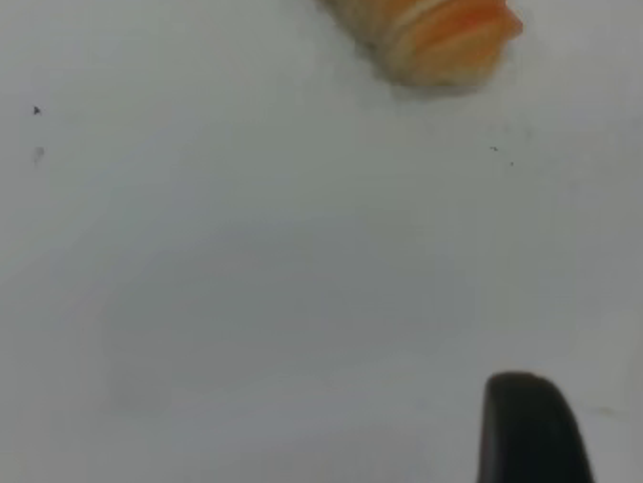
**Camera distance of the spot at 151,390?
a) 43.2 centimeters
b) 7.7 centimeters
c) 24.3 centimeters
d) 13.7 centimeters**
a

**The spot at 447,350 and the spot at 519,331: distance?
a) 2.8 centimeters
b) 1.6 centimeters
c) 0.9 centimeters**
a

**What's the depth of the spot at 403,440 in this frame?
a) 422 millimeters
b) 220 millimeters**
a

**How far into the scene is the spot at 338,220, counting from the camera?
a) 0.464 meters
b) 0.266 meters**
a

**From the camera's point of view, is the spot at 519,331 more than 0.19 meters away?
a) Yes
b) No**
a

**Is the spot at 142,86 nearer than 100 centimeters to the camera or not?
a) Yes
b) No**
a

